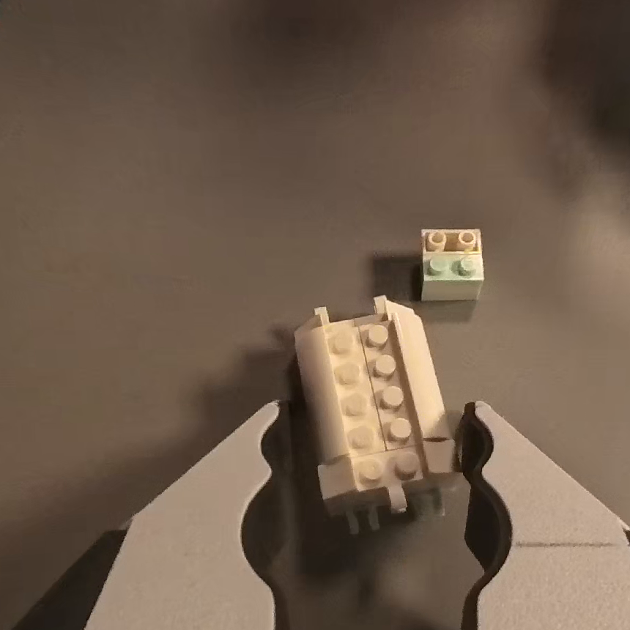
Going straight from the white brick assembly near (376, 404) to the small green-and-tan brick near (453, 267) covers 4.8 centimetres.
Going straight from the point at (64, 312) to the point at (460, 447) covers 11.7 centimetres.
Going straight from the point at (431, 309) to the point at (402, 346) covers 3.0 centimetres.
Looking through the camera, the small green-and-tan brick near (453, 267) is about 16.2 centimetres away.
In this image, the depth of the white brick assembly near (376, 404) is roughly 13.5 centimetres.
Of the point at (431, 309) and the point at (402, 346), the shallower in depth is the point at (402, 346).
